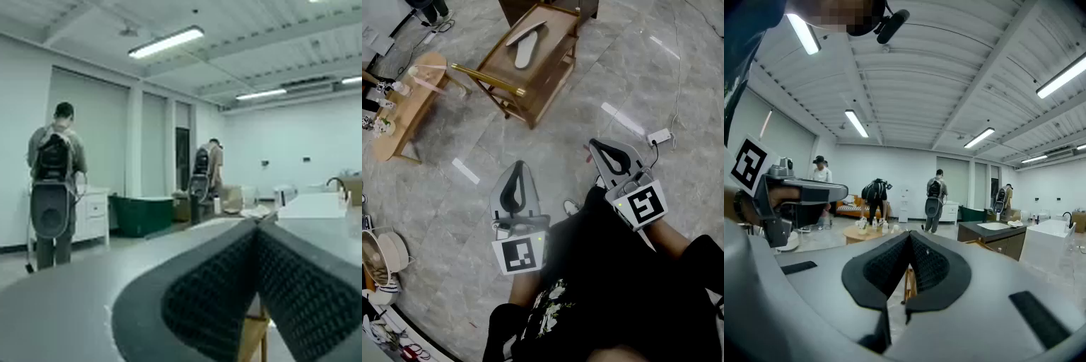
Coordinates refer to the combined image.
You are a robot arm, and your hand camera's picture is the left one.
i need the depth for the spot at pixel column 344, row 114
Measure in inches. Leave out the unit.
171.1
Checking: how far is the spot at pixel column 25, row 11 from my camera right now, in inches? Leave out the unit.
98.7
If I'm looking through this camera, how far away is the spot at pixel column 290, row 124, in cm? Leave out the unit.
505.5
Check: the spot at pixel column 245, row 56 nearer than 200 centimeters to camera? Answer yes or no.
No
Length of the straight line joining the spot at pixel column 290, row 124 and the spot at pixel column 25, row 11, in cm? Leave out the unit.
509.0
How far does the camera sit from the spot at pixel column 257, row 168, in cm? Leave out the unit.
566.0
